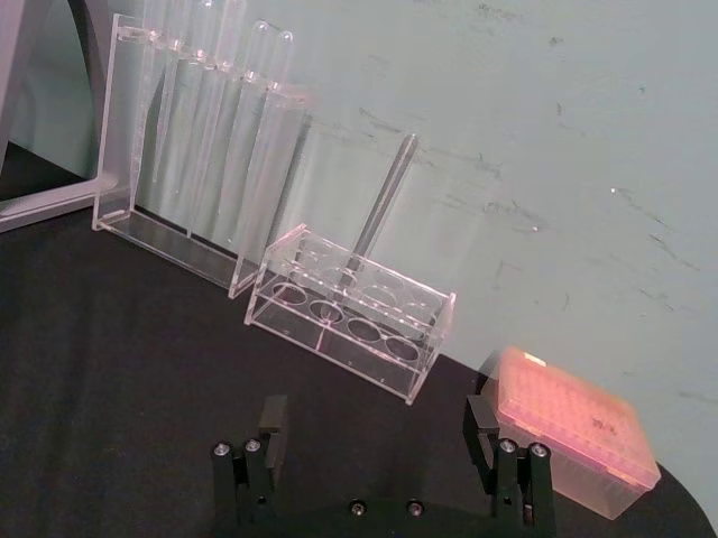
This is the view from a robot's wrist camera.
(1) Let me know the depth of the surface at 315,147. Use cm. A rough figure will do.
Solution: About 40 cm.
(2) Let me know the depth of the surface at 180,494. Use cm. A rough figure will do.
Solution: About 23 cm.
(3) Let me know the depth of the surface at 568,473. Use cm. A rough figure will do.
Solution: About 32 cm.
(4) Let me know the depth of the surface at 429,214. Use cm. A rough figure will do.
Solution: About 39 cm.
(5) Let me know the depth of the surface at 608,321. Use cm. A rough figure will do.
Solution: About 38 cm.
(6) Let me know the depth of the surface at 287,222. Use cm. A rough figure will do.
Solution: About 44 cm.
